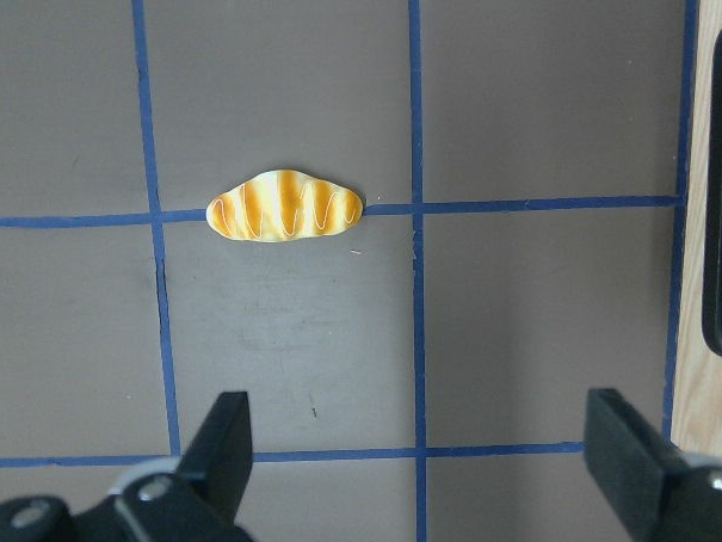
(1) How far does point x=475, y=173 lie from the point of view of this shot?
A) 10.7 in
B) 19.8 in
C) 67.9 in
D) 36.7 in
Solution: B) 19.8 in
(2) From this vantage point, how far off is point x=498, y=32?
A) 13.2 in
B) 19.0 in
Solution: B) 19.0 in
(3) Which is the closer of the two, point x=347, y=507 or point x=703, y=183?
A) point x=703, y=183
B) point x=347, y=507
Solution: A) point x=703, y=183
(4) Check whether the distance from the camera to point x=579, y=326 is below 51 in.
A) No
B) Yes
Solution: B) Yes
(5) what is distance of point x=18, y=260 to the camera
A) 20.9 in
B) 39.2 in
Solution: A) 20.9 in
(6) Could you check if point x=164, y=262 is closer to the camera than 30 in?
A) No
B) Yes
Solution: B) Yes
(7) Next, the distance between point x=498, y=32 and point x=347, y=507.
A) 18.6 in
B) 9.2 in
Solution: A) 18.6 in
